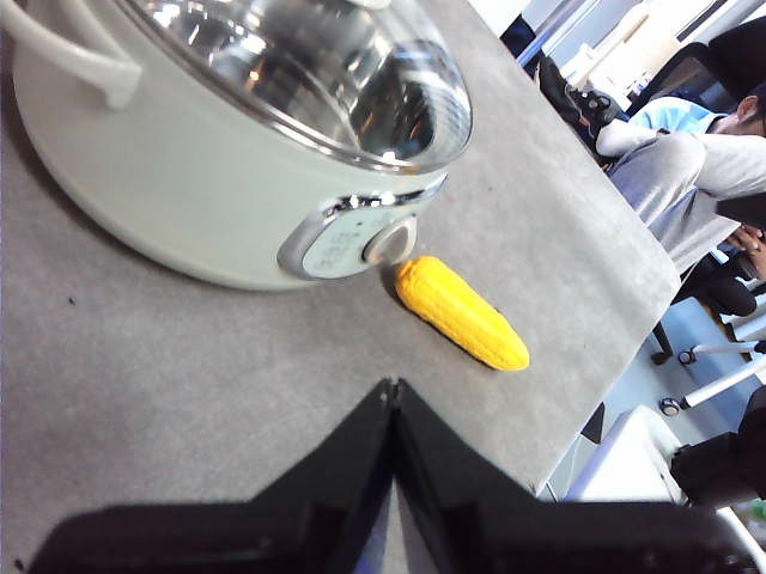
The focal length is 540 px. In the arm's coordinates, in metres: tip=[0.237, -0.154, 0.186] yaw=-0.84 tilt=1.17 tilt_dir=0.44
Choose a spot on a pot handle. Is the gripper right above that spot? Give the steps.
Pot handle: pixel (115, 77)
Going straight down, the gripper lands at: (172, 570)
Offset right in the image ≈ -0.097 m
Offset up in the image ≈ 0.143 m
Image right, in the arm's axes = (cos(yaw), sin(yaw)) = (cos(-0.84), sin(-0.84)) = (0.667, -0.745)
Image up, in the arm's axes = (-sin(yaw), cos(yaw)) = (0.745, 0.667)
Move = offset right × image right + offset up × image up = -0.097 × (0.667, -0.745) + 0.143 × (0.745, 0.667) = (0.042, 0.168) m
Goal = tip + move = (0.237, -0.154) + (0.042, 0.168) = (0.279, 0.014) m
Length of the move = √(0.042² + 0.168²) = 0.173 m
Lined up (within 0.02 m)? 0.173 ≥ 0.02, so no
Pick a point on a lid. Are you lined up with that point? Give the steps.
Lid: pixel (357, 78)
Going straight down, the gripper lands at: (172, 570)
Offset right in the image ≈ 0.028 m
Offset up in the image ≈ 0.328 m
Image right, in the arm's axes = (cos(yaw), sin(yaw)) = (cos(-0.84), sin(-0.84)) = (0.667, -0.745)
Image up, in the arm's axes = (-sin(yaw), cos(yaw)) = (0.745, 0.667)
Move = offset right × image right + offset up × image up = 0.028 × (0.667, -0.745) + 0.328 × (0.745, 0.667) = (0.263, 0.198) m
Goal = tip + move = (0.237, -0.154) + (0.263, 0.198) = (0.500, 0.044) m
Length of the move = √(0.263² + 0.198²) = 0.329 m
Lined up (within 0.02 m)? 0.329 ≥ 0.02, so no
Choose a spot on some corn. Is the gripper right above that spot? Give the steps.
Corn: pixel (429, 287)
Going straight down, the gripper lands at: (172, 570)
Offset right in the image ≈ 0.131 m
Offset up in the image ≈ 0.208 m
Image right, in the arm's axes = (cos(yaw), sin(yaw)) = (cos(-0.84), sin(-0.84)) = (0.667, -0.745)
Image up, in the arm's axes = (-sin(yaw), cos(yaw)) = (0.745, 0.667)
Move = offset right × image right + offset up × image up = 0.131 × (0.667, -0.745) + 0.208 × (0.745, 0.667) = (0.242, 0.041) m
Goal = tip + move = (0.237, -0.154) + (0.242, 0.041) = (0.479, -0.113) m
Length of the move = √(0.242² + 0.041²) = 0.245 m
Lined up (within 0.02 m)? 0.245 ≥ 0.02, so no
